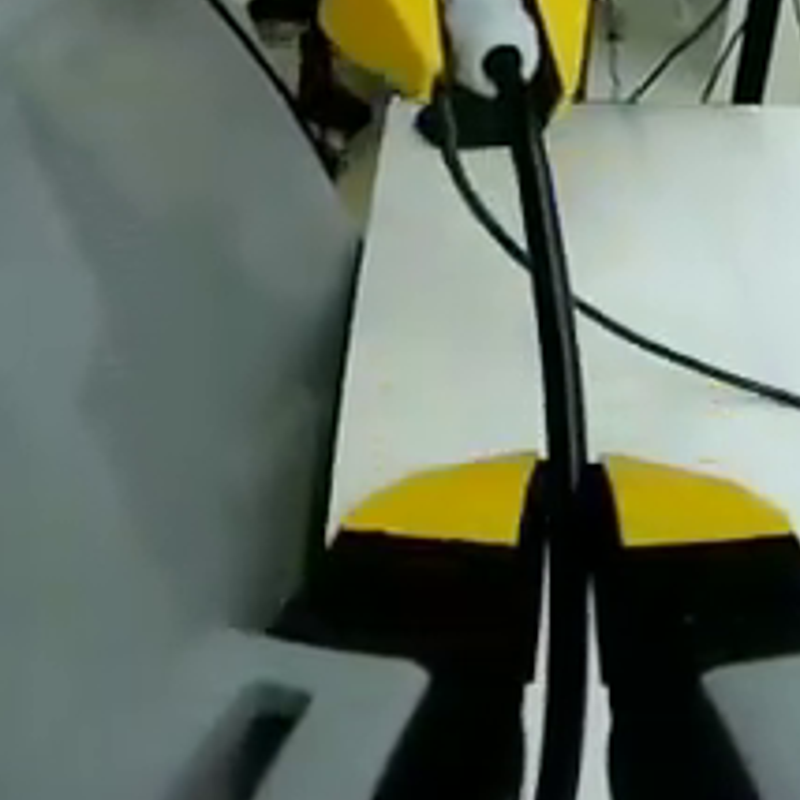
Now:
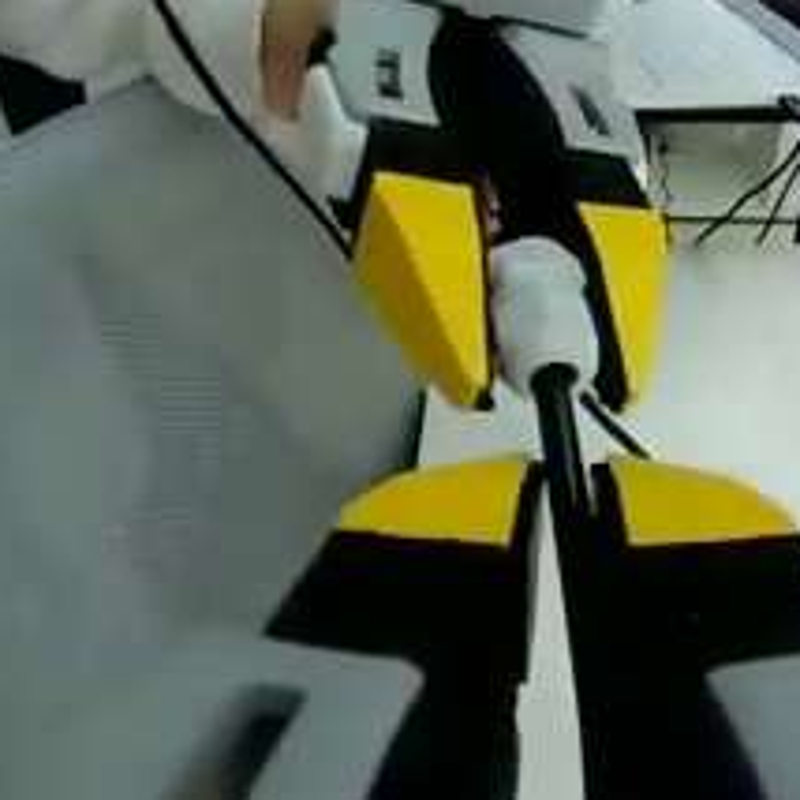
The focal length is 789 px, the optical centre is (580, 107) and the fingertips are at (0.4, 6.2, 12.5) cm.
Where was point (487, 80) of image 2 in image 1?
out of view
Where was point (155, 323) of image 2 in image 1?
[105, 158]
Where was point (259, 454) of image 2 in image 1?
[203, 288]
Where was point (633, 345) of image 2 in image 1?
[567, 62]
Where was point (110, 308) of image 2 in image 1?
[63, 141]
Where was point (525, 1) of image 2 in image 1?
out of view
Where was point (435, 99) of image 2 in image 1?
out of view
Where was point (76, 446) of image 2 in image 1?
[28, 271]
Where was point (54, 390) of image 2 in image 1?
[6, 219]
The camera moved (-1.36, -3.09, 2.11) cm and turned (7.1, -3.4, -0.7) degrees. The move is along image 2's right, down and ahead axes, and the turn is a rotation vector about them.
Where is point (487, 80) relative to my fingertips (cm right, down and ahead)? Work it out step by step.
In image 1: out of view, so can't triangulate
Depth ≈ 21.8 cm
Right of the camera = (x - centre x) * depth / focal length = (487 - 580) * 21.8 / 789 = -2.6 cm
Down from the camera = (y - centre y) * depth / focal length = (80 - 107) * 21.8 / 789 = -0.7 cm
From the fingertips = (right, down, depth) - fingertips = (-2.6, -0.7, 21.8) - (0.4, 6.2, 12.5) = (-3.0, -6.9, 9.3) cm
If I closed now, would that point be between the fingertips? no
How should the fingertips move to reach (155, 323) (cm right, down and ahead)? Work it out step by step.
In image 1: (105, 158)
Lens distortion: too large to triangulate
Depth ≈ 27.2 cm
Right of the camera ≈ -16.9 cm
Down from the camera ≈ 8.6 cm
From the fingertips = (right, down, depth) - fingertips = (-16.9, 8.6, 27.2) - (0.4, 6.2, 12.5) = (-17.3, 2.4, 14.7) cm
If I closed now, would that point be between the fingertips? no
